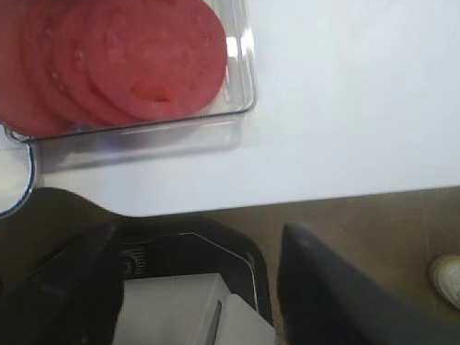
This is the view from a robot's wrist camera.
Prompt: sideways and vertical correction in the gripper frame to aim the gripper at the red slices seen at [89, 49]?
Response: 6 cm left / 4 cm up

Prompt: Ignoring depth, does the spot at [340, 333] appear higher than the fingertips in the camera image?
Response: no

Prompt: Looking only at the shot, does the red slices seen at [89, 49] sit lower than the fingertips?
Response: no

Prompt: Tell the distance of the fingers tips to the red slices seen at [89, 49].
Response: 16 cm

